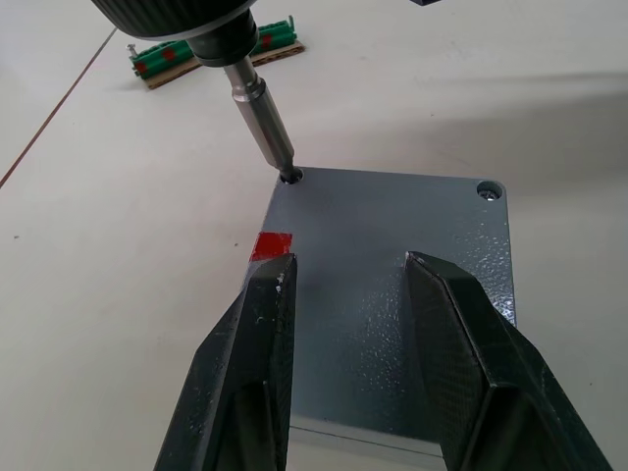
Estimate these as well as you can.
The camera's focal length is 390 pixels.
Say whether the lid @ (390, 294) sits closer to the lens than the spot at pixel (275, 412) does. no
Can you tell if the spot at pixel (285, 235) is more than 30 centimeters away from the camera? no
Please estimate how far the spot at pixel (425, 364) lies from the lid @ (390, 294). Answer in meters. about 0.023 meters
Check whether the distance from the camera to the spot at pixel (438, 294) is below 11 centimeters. yes
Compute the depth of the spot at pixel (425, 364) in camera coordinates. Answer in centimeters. about 8.2 centimeters
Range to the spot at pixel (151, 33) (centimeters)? about 7.6 centimeters
